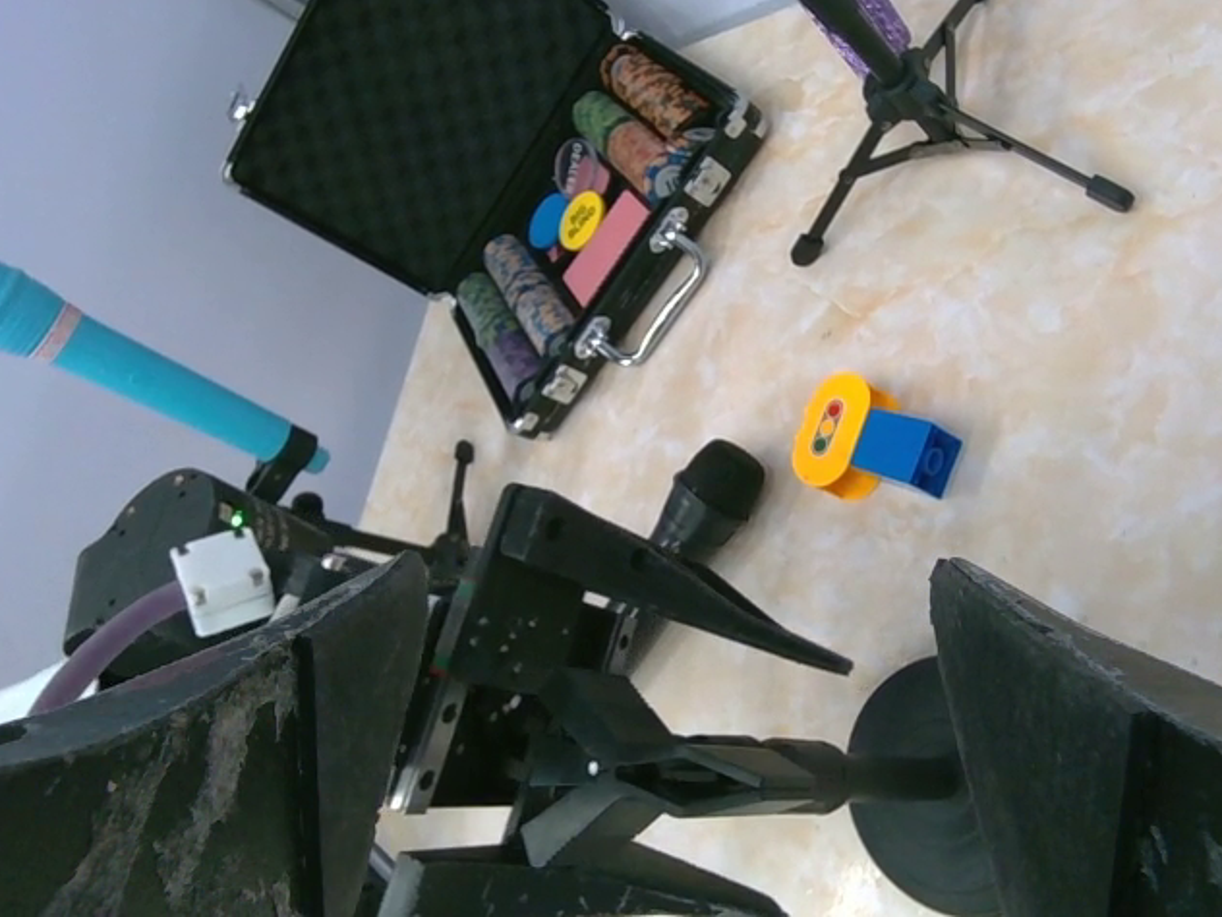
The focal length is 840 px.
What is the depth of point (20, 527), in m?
0.715
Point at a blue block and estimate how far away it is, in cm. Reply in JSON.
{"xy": [907, 451], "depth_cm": 40.3}
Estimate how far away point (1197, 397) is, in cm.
35.1
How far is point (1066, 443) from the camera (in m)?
0.385
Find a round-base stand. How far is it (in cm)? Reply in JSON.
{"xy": [919, 834], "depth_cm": 36.7}
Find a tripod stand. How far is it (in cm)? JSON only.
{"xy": [901, 93], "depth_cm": 42.2}
